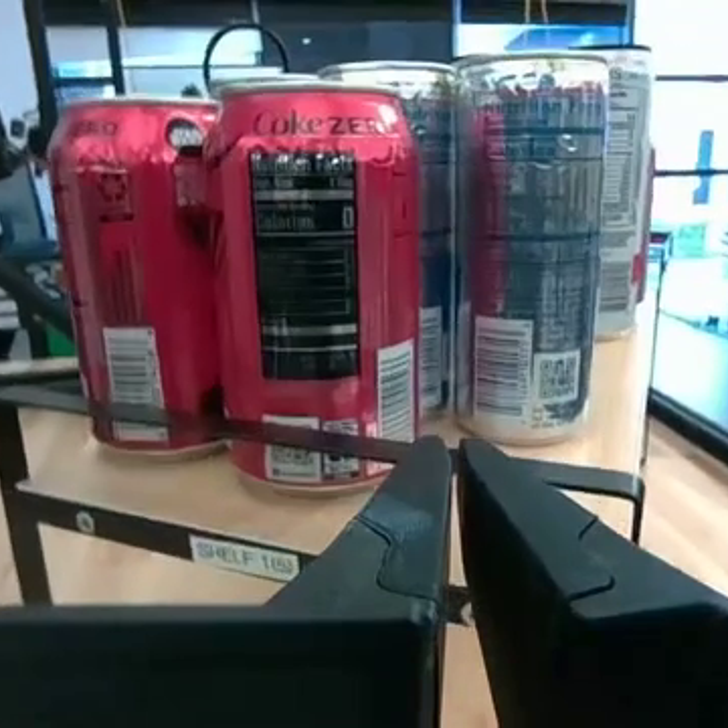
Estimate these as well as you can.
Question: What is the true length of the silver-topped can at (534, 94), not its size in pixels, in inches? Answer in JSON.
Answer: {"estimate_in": 5.4}

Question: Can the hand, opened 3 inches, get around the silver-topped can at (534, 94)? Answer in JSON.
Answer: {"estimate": true}

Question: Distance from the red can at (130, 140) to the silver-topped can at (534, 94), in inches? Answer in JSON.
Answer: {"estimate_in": 5.1}

